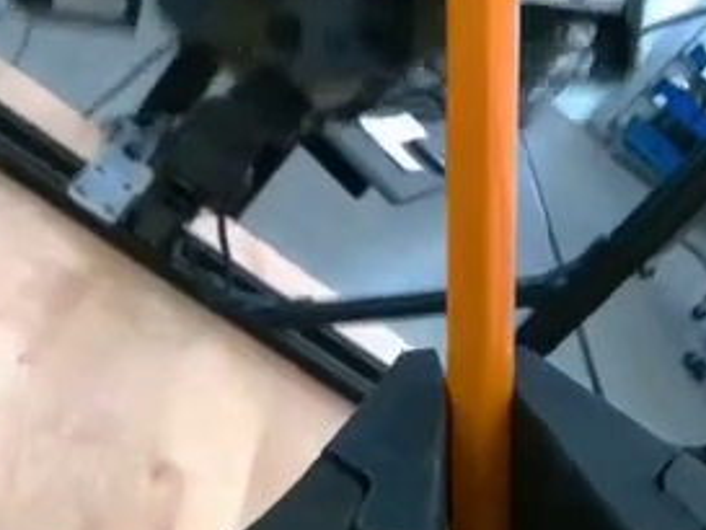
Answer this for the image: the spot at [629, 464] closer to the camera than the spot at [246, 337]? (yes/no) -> yes
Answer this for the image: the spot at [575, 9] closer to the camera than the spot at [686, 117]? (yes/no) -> yes
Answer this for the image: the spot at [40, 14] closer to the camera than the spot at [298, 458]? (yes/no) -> yes
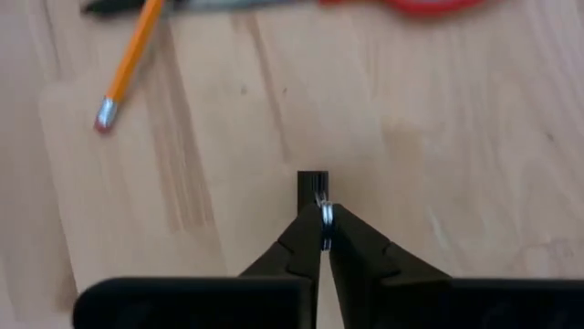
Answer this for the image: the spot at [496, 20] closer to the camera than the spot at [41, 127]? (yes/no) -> yes
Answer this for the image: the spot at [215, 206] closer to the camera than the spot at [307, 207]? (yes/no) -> no
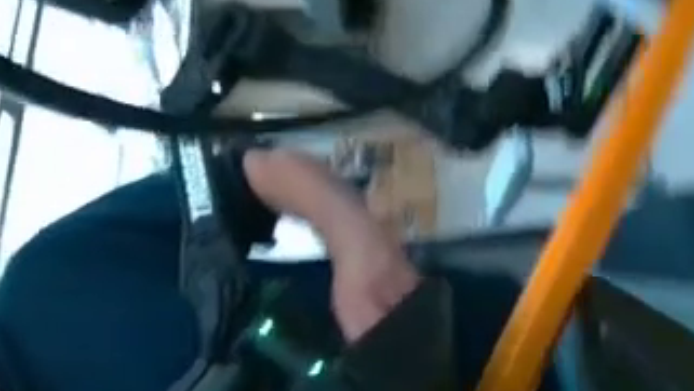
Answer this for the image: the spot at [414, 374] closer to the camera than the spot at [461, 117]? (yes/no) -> yes
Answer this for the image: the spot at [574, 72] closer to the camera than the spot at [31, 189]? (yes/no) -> yes
